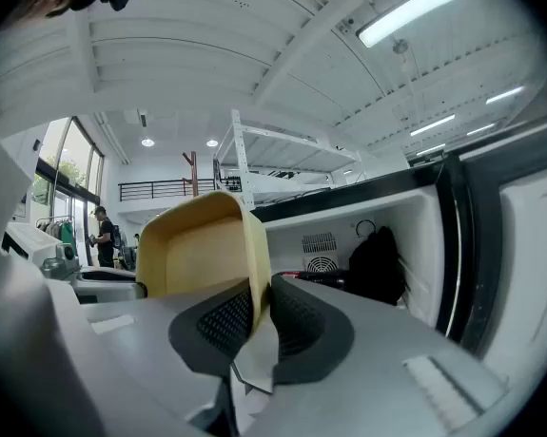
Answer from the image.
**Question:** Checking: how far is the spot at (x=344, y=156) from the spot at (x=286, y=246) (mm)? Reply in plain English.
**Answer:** The vector from the spot at (x=344, y=156) to the spot at (x=286, y=246) has a length of 1733 millimetres.

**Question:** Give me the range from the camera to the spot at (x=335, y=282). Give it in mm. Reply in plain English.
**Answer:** The distance between the camera and the spot at (x=335, y=282) comes out to 293 millimetres.

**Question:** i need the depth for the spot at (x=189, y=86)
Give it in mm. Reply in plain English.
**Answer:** The distance between the camera and the spot at (x=189, y=86) comes out to 1096 millimetres.

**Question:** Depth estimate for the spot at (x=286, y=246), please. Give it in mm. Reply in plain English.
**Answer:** The z-distance from the camera to the spot at (x=286, y=246) is 415 millimetres.

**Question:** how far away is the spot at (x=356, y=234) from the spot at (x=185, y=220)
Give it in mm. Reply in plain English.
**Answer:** The Euclidean distance from the spot at (x=185, y=220) to the spot at (x=356, y=234) measures 348 millimetres.

